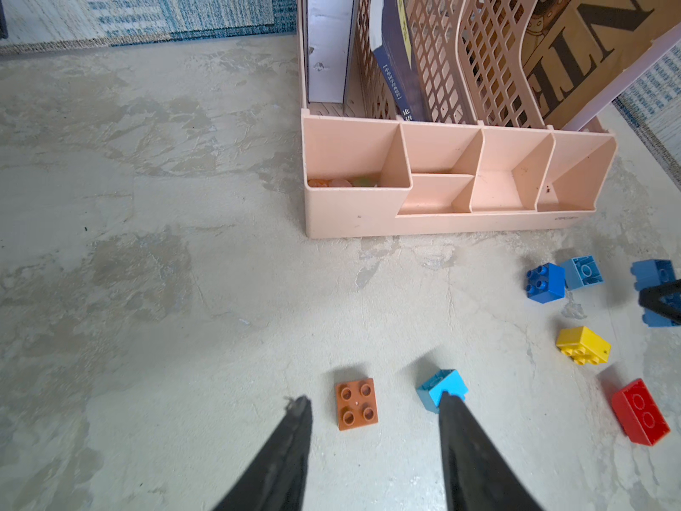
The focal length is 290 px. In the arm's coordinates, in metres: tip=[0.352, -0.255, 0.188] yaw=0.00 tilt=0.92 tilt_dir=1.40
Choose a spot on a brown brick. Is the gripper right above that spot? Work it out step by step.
Brown brick: pixel (356, 404)
Going straight down, the gripper lands at: (340, 398)
Error right in the image ≈ 0.013 m
Error up in the image ≈ -0.004 m
Image right, in the arm's axes = (cos(yaw), sin(yaw)) = (cos(0.00), sin(0.00)) = (1.000, 0.000)
Image up, in the arm's axes = (-sin(yaw), cos(yaw)) = (0.000, 1.000)
Move = error right · image right + error up · image up = 0.013 · (1.000, 0.000) + (-0.004) · (0.000, 1.000) = (0.013, -0.004) m
Target = tip + move = (0.352, -0.255) + (0.013, -0.004) = (0.365, -0.259) m
Length of the move = √(0.013² + (-0.004)²) = 0.014 m
Lined up (within 0.02 m)? 0.014 < 0.02, so yes
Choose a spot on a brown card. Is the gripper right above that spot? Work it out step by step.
Brown card: pixel (596, 53)
Going straight down, the gripper lands at: (340, 398)
Error right in the image ≈ 0.209 m
Error up in the image ≈ 0.271 m
Image right, in the arm's axes = (cos(yaw), sin(yaw)) = (cos(0.00), sin(0.00)) = (1.000, 0.000)
Image up, in the arm's axes = (-sin(yaw), cos(yaw)) = (0.000, 1.000)
Move = error right · image right + error up · image up = 0.209 · (1.000, 0.000) + 0.271 · (0.000, 1.000) = (0.209, 0.271) m
Target = tip + move = (0.352, -0.255) + (0.209, 0.271) = (0.561, 0.016) m
Length of the move = √(0.209² + 0.271²) = 0.342 m
Lined up (within 0.02 m)? 0.342 ≥ 0.02, so no
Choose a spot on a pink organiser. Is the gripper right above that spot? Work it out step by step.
Pink organiser: pixel (428, 225)
Going straight down, the gripper lands at: (340, 398)
Error right in the image ≈ 0.077 m
Error up in the image ≈ 0.146 m
Image right, in the arm's axes = (cos(yaw), sin(yaw)) = (cos(0.00), sin(0.00)) = (1.000, 0.000)
Image up, in the arm's axes = (-sin(yaw), cos(yaw)) = (0.000, 1.000)
Move = error right · image right + error up · image up = 0.077 · (1.000, 0.000) + 0.146 · (0.000, 1.000) = (0.077, 0.146) m
Target = tip + move = (0.352, -0.255) + (0.077, 0.146) = (0.429, -0.109) m
Length of the move = √(0.077² + 0.146²) = 0.165 m
Lined up (within 0.02 m)? 0.165 ≥ 0.02, so no
